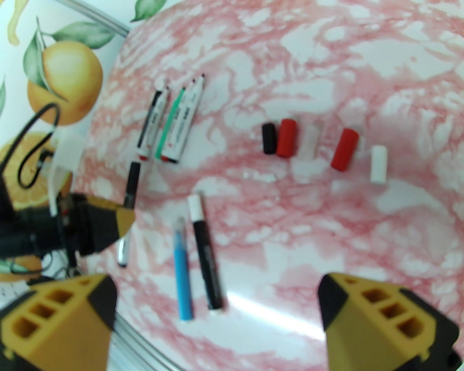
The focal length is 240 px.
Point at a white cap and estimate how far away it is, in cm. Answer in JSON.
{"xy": [194, 200], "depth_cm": 28.4}
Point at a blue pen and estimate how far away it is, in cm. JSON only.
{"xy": [181, 261], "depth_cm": 27.8}
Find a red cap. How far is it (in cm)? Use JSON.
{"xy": [287, 133], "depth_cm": 22.9}
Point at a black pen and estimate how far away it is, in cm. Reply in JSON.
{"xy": [203, 245], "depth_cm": 26.2}
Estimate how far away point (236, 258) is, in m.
0.247
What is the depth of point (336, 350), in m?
0.065
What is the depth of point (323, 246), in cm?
19.6
